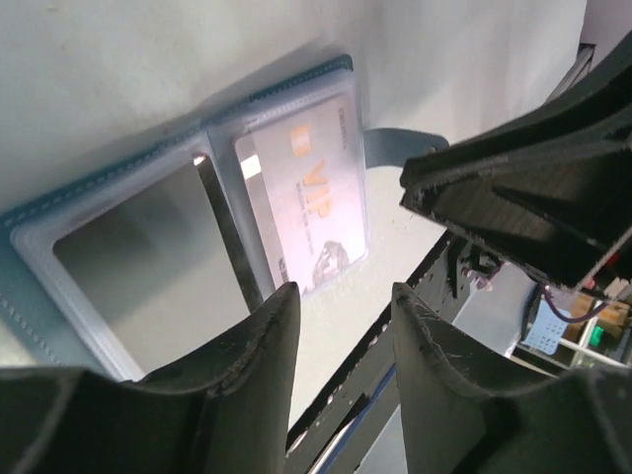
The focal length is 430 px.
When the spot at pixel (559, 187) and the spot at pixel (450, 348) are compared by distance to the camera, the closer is the spot at pixel (450, 348).
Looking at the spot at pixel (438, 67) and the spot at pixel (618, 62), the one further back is the spot at pixel (438, 67).
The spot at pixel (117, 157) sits 13.2 cm from the camera.
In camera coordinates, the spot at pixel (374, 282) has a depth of 28.9 cm.
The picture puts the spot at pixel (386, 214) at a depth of 26.9 cm.
